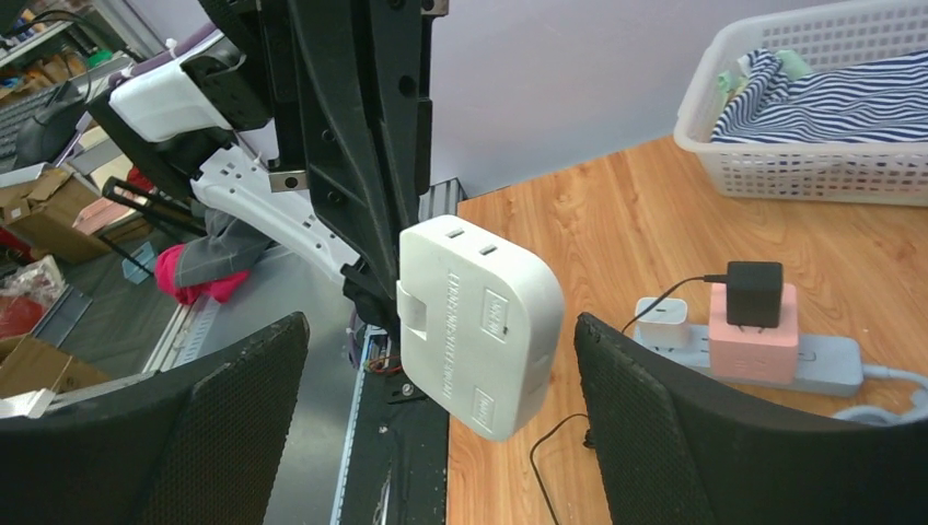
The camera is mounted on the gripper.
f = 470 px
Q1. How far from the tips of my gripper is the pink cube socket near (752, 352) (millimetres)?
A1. 316 millimetres

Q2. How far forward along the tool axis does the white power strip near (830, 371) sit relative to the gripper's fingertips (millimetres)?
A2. 91 millimetres

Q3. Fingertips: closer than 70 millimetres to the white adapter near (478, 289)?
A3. Yep

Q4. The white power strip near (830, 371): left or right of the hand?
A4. Right

